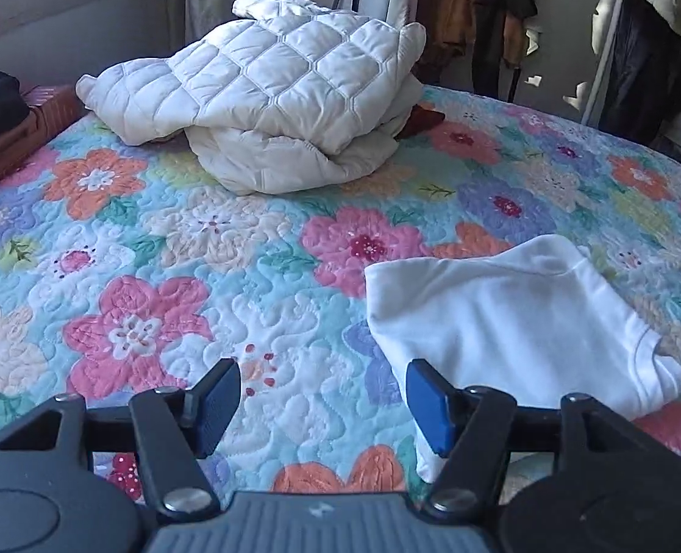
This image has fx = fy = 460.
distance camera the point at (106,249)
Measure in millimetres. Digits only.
485
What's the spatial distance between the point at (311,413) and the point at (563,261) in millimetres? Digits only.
351
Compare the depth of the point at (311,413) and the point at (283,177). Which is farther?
point at (283,177)
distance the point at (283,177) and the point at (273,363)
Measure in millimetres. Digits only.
263
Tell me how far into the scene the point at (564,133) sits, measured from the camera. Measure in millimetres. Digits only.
906
